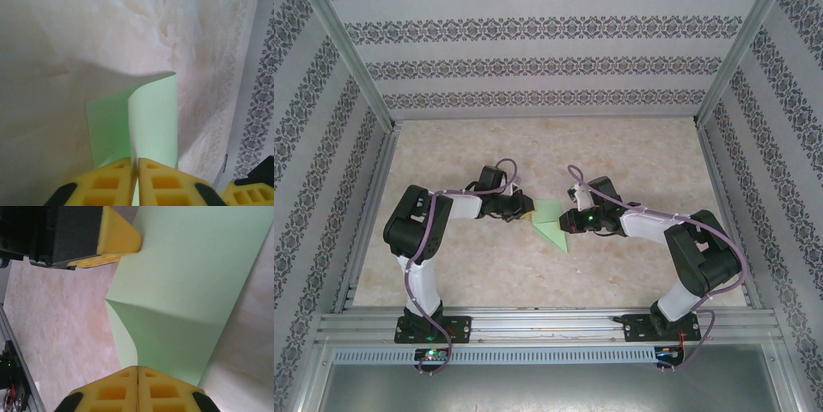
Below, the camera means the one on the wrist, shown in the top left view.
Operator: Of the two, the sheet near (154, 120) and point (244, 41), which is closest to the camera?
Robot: sheet near (154, 120)
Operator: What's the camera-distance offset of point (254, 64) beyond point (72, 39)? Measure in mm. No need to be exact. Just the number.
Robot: 500
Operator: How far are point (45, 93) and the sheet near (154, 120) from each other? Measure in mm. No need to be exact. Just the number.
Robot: 87
